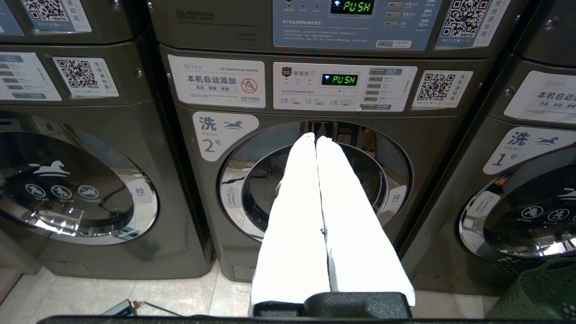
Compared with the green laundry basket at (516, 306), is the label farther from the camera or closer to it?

Closer.

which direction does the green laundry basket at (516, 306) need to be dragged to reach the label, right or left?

Left.

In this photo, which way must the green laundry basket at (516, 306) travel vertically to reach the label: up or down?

Up.

